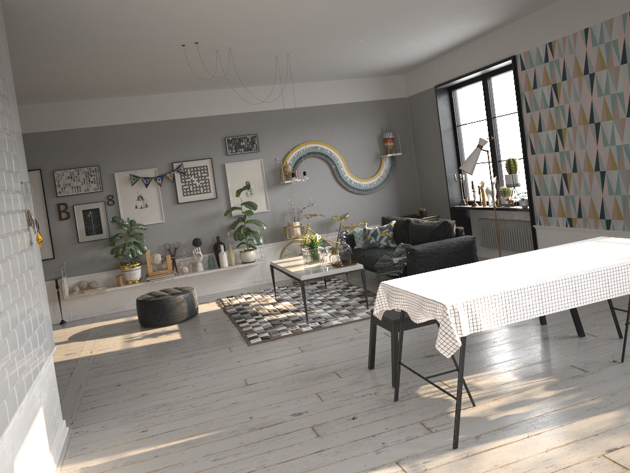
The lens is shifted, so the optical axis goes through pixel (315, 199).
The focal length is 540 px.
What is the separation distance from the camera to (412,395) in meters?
3.62

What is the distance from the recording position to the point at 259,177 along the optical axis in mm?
8303

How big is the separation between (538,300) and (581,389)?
0.85 meters

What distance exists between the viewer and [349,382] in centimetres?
398

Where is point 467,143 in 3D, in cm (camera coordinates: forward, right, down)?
(833, 233, -86)

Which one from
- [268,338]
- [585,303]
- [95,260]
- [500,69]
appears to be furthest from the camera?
[95,260]

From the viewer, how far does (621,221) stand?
534 centimetres

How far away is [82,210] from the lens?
7551 millimetres

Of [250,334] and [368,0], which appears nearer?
[368,0]

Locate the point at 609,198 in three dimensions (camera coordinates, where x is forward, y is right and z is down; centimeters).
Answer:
(544, 294, -1)

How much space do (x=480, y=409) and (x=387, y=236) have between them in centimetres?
434

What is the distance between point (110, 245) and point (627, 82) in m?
6.54

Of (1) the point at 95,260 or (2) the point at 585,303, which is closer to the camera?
(2) the point at 585,303

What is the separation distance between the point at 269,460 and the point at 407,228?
4747 mm

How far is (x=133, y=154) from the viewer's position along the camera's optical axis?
778 centimetres

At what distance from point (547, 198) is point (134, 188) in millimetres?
5456

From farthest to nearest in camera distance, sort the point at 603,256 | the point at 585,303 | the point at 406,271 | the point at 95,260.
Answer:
the point at 95,260 → the point at 406,271 → the point at 603,256 → the point at 585,303

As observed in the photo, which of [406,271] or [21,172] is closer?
[21,172]

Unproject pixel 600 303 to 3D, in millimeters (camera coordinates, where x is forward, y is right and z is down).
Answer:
(5062, 2652, 972)

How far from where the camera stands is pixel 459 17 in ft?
19.1

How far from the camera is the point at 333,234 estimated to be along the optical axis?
28.5 ft

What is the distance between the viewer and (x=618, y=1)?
5.02 meters

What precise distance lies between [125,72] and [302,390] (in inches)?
165
